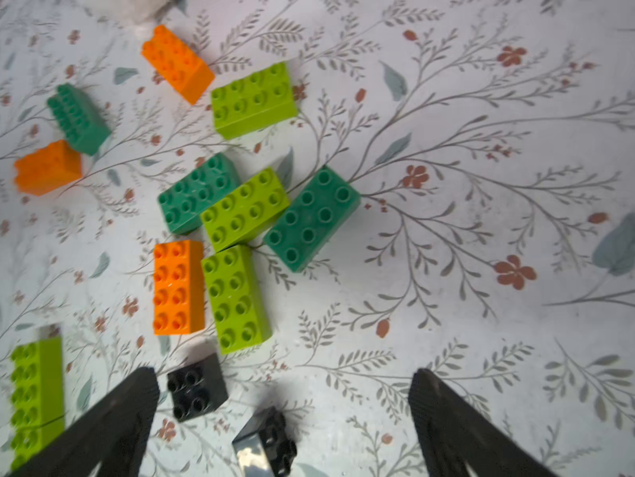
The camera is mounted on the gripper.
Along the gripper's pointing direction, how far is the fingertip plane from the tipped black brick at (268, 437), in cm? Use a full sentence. Moving straight along its axis, the tool tip reaches the level of the tipped black brick at (268, 437) after 2.9 centimeters.
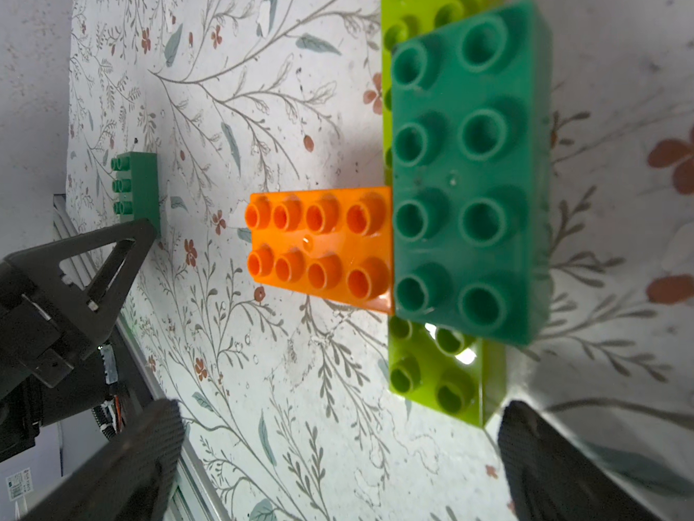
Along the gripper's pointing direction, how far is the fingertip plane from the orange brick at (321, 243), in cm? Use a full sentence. Moving straight along its axis, the tool tip reaches the level of the orange brick at (321, 243) after 3.1 centimeters.
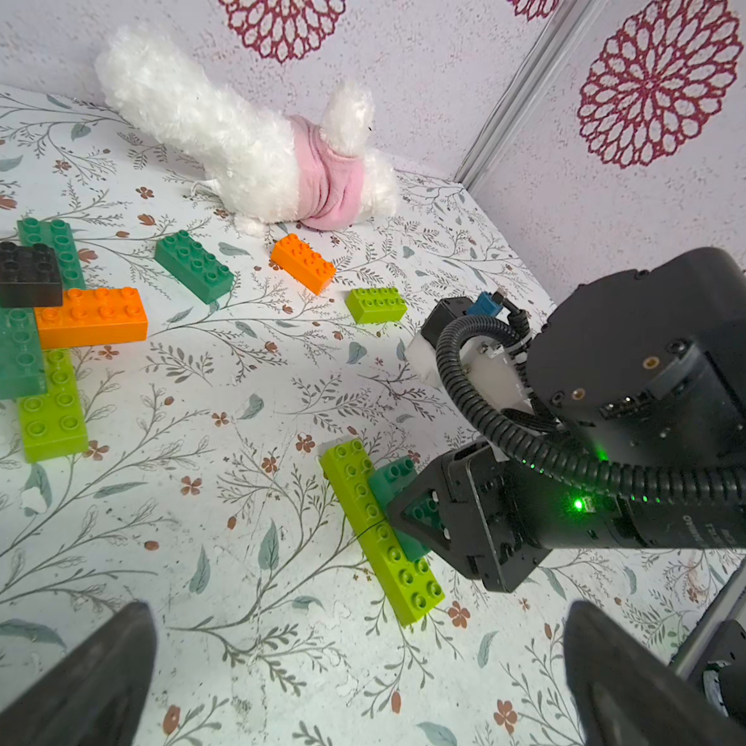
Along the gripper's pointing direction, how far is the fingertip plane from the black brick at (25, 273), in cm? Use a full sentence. Moving straight along its axis, the tool tip reaches the level of the black brick at (25, 273) after 20.1 centimeters.
